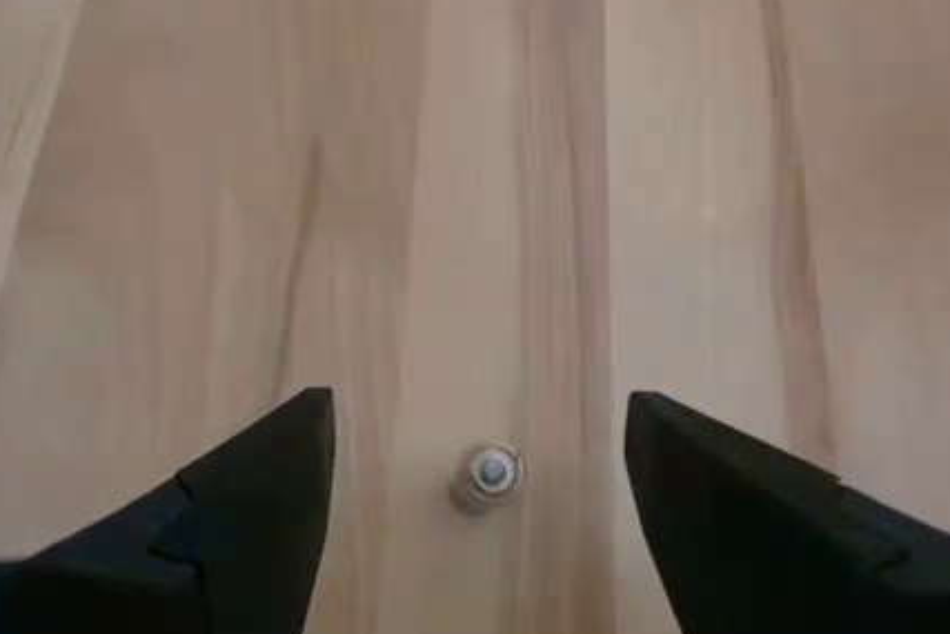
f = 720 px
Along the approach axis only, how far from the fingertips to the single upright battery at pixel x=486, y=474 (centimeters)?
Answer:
3.0 cm
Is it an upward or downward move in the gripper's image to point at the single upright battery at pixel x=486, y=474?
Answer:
Down
